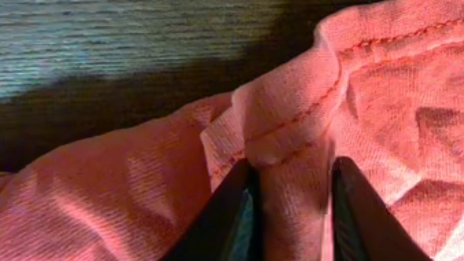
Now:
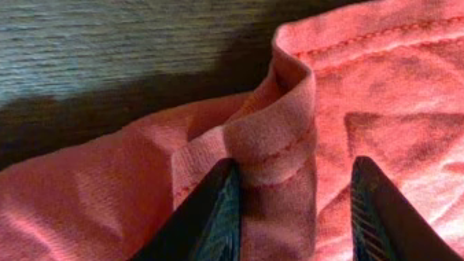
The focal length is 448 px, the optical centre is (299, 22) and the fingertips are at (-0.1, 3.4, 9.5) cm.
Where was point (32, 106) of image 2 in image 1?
[81, 85]
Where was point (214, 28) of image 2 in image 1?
[277, 8]
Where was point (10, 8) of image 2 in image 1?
out of view
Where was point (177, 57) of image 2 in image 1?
[235, 38]
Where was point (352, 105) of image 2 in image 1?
[425, 99]
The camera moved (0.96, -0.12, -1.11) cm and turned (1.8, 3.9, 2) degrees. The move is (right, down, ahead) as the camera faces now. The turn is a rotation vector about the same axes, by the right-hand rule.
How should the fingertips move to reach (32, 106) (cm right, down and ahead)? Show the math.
Same point in image 1: (81, 85)
Lens distortion: small, but the shift is too small to rely on once the turn is undone
Depth by eye ≈ 11.3 cm
Right of the camera = (x − centre x) × depth / focal length = (32 − 299) × 11.3 / 448 = -6.7 cm
Down from the camera = (y − centre y) × depth / focal length = (106 − 22) × 11.3 / 448 = 2.1 cm
Offset = (right, down, depth) − fingertips = (-6.7, 2.1, 11.3) − (-0.1, 3.4, 9.5) = (-6.6, -1.3, 1.8) cm
If I closed now, would that point be between the fingertips? no
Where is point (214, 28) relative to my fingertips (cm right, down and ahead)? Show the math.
Same point in image 1: (277, 8)
Lens distortion: small
Corrected for the turn = (277, 8) rotated by (-1.8, -3.9, -2) degrees = (246, 23)
Parallax in x = 246 − 214 = 32 px
Pixels from centre = 246 − 299 = -53 px
Depth = (focal length × move right − pixels from centre × move ahead) / parallax = (448 × 0.96 − (-53) × (-1.11)) / 32 = (430.08 − 58.83) / 32 = 371.25 / 32 = 11.6 cm
Right of the camera = (x − centre x) × depth / focal length = (214 − 299) × 11.6 / 448 = -2.2 cm
Down from the camera = (y − centre y) × depth / focal length = (28 − 22) × 11.6 / 448 = 0.2 cm
Offset = (right, down, depth) − fingertips = (-2.2, 0.2, 11.6) − (-0.1, 3.4, 9.5) = (-2.1, -3.2, 2.1) cm
If I closed now, would that point be between the fingertips? no
